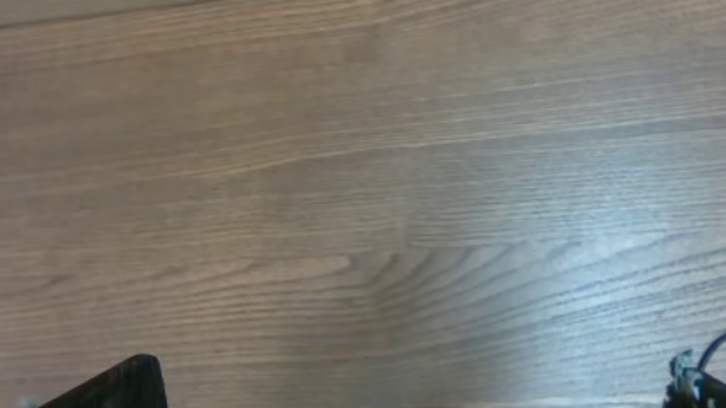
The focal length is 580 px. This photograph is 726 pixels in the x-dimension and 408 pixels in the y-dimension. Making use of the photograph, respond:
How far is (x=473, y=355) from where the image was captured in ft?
1.477

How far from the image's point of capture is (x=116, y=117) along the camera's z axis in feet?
1.857

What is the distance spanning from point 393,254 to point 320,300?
0.234 feet

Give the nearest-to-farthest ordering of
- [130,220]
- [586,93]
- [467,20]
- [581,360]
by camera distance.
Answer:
[581,360] < [586,93] < [467,20] < [130,220]

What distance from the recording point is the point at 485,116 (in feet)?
1.594

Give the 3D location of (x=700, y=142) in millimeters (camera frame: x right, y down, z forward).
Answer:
(275, -50, 441)

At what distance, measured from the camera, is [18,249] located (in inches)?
22.06

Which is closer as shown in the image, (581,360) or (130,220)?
(581,360)

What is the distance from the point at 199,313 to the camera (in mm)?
508

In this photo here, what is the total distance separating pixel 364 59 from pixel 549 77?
0.165m

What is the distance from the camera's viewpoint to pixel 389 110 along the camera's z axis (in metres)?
0.507

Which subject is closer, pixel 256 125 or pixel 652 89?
pixel 652 89

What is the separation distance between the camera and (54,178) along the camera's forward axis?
1.862 feet

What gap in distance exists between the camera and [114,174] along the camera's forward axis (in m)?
0.554

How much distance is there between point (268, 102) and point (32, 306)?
0.277 meters

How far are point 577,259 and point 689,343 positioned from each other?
103 millimetres

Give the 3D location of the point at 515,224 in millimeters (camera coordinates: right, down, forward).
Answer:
(126, 16, 463)

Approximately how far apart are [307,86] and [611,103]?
267mm

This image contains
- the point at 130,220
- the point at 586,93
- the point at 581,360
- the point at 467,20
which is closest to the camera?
the point at 581,360

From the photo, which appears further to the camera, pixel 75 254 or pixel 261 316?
pixel 75 254

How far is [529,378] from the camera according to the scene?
437 mm

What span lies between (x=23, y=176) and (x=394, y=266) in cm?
36.6

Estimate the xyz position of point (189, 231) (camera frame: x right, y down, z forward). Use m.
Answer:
(-0.150, 0.024, 0.525)
